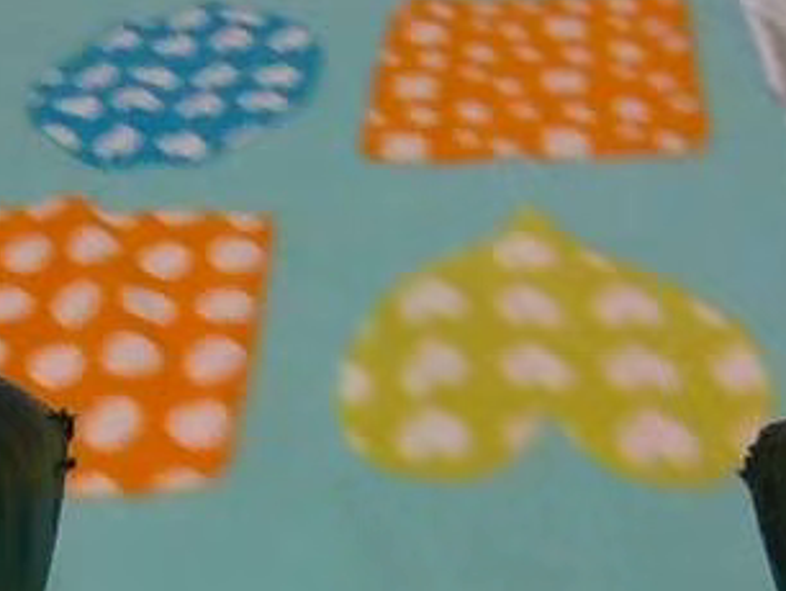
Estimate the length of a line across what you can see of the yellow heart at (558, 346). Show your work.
Real size ≈ 12.2 cm
Opposite edges: (356, 342), (760, 351)
Size in pixels = √((760 − 356)² + (351 − 342)²) = 404 px
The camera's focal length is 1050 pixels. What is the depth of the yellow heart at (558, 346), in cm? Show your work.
Depth = focal length × real size / size in pixels = 1050 × 12.2 / 404 = 31.7 cm
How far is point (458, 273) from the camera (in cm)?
35.6
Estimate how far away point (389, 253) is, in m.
0.37
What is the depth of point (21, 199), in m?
0.42
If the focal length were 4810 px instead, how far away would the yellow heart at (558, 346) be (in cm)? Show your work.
Depth = focal length × real size / size in pixels = 4810 × 12.2 / 404 = 145.3 cm
